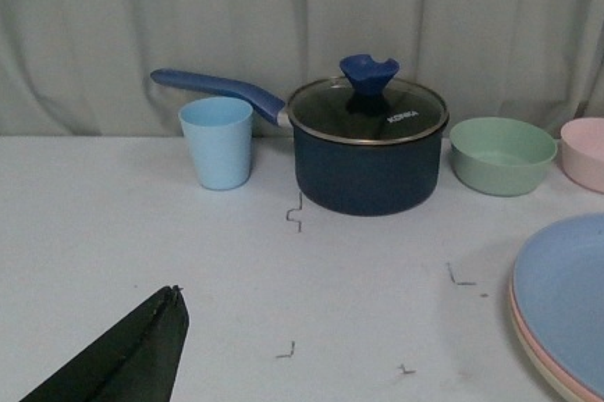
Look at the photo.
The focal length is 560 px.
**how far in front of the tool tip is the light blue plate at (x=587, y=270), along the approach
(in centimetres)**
Moving straight along its axis, the tool tip reaches the level of the light blue plate after 30 cm.

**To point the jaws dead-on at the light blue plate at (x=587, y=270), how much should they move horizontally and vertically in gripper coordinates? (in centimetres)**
Aligning the claw with the light blue plate at (x=587, y=270) in the end effector's frame takes 20 cm right and 24 cm down.

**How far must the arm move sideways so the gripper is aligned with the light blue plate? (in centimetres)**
The lateral shift required before the jaws line up with the light blue plate is 20 cm right.

